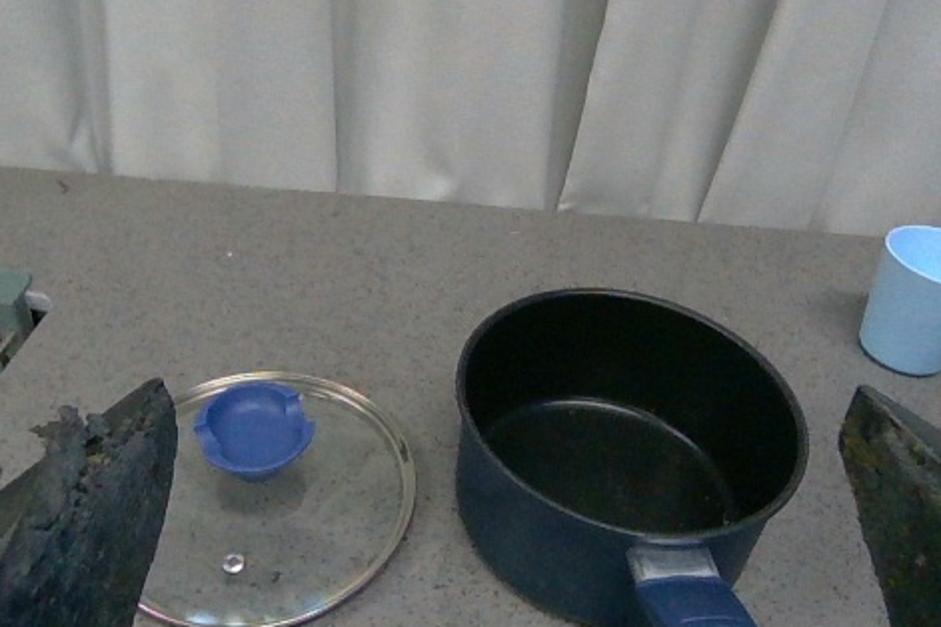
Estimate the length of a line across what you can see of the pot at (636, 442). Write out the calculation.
Physical size ≈ 14.9 cm
Edge pixels: (459, 508), (777, 510)
Apparent size = √((777 - 459)² + (510 - 508)²) = 318 px
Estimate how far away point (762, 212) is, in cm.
70.7
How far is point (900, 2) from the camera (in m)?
0.608
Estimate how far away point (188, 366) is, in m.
0.517
